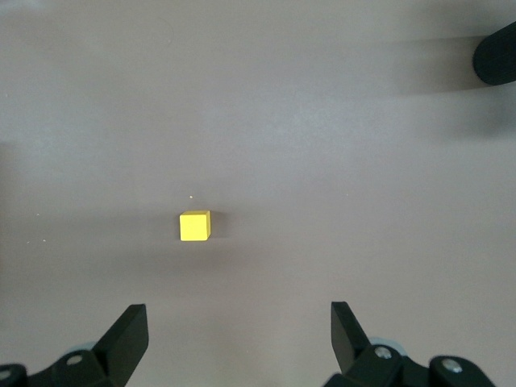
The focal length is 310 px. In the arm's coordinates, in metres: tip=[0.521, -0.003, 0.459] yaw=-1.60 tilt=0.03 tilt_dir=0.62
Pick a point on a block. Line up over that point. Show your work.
Block: pixel (194, 222)
Going straight down, the gripper lands at: (256, 203)
Offset right in the image ≈ -0.111 m
Offset up in the image ≈ -0.027 m
Image right, in the arm's axes = (cos(yaw), sin(yaw)) = (cos(-1.60), sin(-1.60)) = (-0.029, -1.000)
Image up, in the arm's axes = (-sin(yaw), cos(yaw)) = (1.000, -0.029)
Move = offset right × image right + offset up × image up = -0.111 × (-0.029, -1.000) + (-0.027) × (1.000, -0.029) = (-0.024, 0.112) m
New position = tip + move = (0.521, -0.003) + (-0.024, 0.112) = (0.497, 0.109) m
Length of the move = √((-0.024)² + 0.112²) = 0.115 m
Lined up already (within 0.02 m)? 0.115 ≥ 0.02, so no
